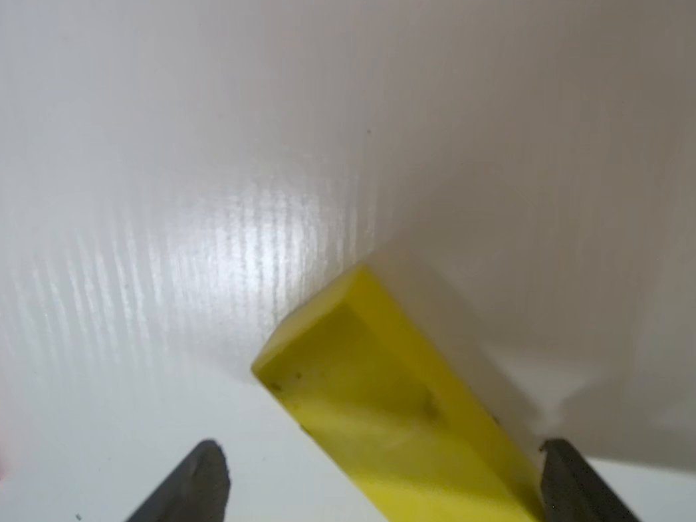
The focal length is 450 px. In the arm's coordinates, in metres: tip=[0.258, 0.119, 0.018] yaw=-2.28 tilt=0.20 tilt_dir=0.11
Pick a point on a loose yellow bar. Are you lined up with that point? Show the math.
Loose yellow bar: at (391, 418)
Going straight down, the gripper lands at: (379, 467)
Error right in the image: about 0.002 m
Error up in the image: about 0.013 m
Image right, in the arm's axes = (cos(yaw), sin(yaw)) = (cos(-2.28), sin(-2.28)) = (-0.651, -0.759)
Image up, in the arm's axes = (-sin(yaw), cos(yaw)) = (0.759, -0.651)
Move = error right * image right + error up * image up = 0.002 * (-0.651, -0.759) + 0.013 * (0.759, -0.651) = (0.009, -0.010) m
Target = tip + move = (0.258, 0.119) + (0.009, -0.010) = (0.267, 0.109) m
Length of the move = sqrt(0.009^2 + (-0.010)^2) = 0.013 m
Lined up (within 0.02 m)? 0.013 < 0.02, so yes
